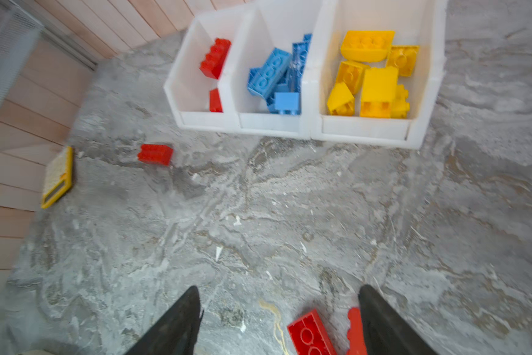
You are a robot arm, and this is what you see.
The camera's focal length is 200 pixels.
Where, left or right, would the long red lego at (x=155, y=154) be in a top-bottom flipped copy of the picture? left
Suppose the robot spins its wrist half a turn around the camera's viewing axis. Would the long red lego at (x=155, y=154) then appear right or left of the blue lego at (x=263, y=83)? right
